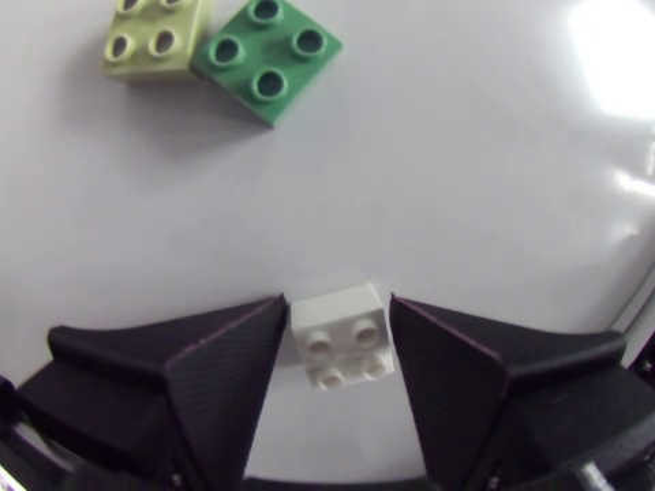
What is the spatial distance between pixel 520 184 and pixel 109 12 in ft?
0.617

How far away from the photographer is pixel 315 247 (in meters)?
0.112

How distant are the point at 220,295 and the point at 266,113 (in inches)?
2.75

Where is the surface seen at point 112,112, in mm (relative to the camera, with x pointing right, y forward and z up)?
(-81, 87, 47)

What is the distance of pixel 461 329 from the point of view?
0.216 feet

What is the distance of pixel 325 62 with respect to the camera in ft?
0.247

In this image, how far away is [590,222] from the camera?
5.00 inches

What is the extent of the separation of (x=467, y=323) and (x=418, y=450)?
14.9 cm

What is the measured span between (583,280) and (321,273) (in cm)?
15.8

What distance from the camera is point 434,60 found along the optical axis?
9.5cm

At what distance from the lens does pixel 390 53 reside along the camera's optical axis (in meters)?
0.093

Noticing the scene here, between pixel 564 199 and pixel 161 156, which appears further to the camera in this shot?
pixel 564 199

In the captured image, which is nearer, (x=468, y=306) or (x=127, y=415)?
(x=127, y=415)

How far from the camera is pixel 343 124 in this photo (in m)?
0.099

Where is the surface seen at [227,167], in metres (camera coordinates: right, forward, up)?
(-0.034, 0.099, 0.026)

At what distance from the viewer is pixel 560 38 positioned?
9.3 centimetres

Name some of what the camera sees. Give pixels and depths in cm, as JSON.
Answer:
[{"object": "green brick", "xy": [266, 55], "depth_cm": 7.2}, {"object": "yellow-green brick", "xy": [157, 32], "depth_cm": 6.3}, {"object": "small white duplo brick", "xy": [341, 338], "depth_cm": 10.4}]

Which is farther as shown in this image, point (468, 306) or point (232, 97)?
point (468, 306)
